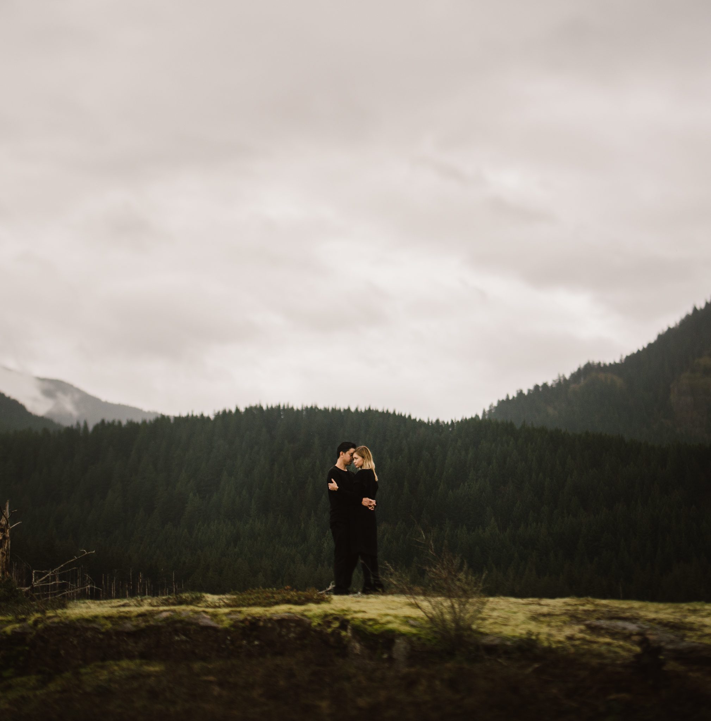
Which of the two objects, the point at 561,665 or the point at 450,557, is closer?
the point at 561,665

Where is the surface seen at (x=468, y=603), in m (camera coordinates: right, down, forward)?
(1.43, 3.06, 7.24)

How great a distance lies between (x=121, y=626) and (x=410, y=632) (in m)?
3.83

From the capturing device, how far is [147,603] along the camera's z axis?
9891mm

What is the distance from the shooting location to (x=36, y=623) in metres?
7.82

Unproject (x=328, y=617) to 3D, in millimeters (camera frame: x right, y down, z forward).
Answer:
(-348, 3315, 7414)

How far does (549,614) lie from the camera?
7.49 meters

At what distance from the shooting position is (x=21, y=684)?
22.9 ft

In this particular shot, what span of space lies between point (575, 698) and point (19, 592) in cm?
1098

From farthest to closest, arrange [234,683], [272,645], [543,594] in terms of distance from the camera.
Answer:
[543,594]
[272,645]
[234,683]

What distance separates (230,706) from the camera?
215 inches

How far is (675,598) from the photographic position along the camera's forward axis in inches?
2908

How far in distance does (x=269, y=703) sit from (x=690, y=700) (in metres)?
3.82

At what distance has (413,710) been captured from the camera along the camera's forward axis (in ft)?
16.7

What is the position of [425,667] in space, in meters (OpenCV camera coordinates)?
(0.76, 3.33, 6.24)

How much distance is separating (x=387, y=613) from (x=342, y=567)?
291 centimetres

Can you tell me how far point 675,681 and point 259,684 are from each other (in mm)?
4047

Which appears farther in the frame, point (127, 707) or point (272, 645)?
point (272, 645)

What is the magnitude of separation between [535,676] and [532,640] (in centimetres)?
76

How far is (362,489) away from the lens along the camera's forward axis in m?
10.5

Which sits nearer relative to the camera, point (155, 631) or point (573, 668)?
point (573, 668)

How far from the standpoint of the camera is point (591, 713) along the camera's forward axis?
4.97 metres

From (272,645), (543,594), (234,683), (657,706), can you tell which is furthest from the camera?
(543,594)
